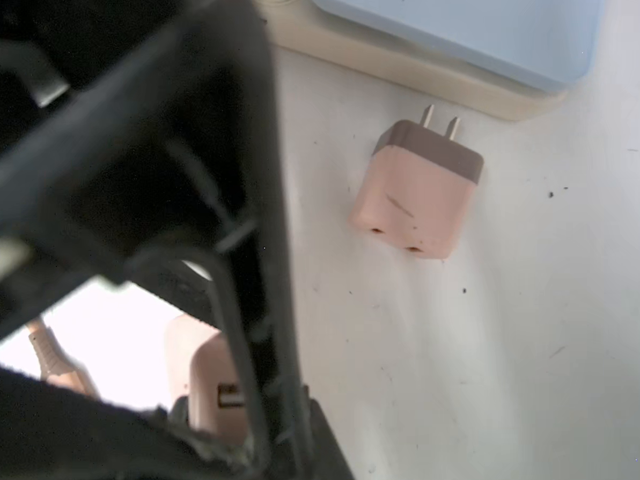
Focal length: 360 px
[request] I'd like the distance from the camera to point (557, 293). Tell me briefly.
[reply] 17.8 cm.
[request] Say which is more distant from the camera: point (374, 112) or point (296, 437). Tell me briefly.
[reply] Point (374, 112), I'd say.
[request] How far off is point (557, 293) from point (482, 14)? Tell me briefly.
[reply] About 11.4 cm, straight-line.
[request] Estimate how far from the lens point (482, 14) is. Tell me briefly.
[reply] About 16.1 cm from the camera.
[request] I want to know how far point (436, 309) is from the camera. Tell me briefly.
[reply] 16.6 cm, roughly.
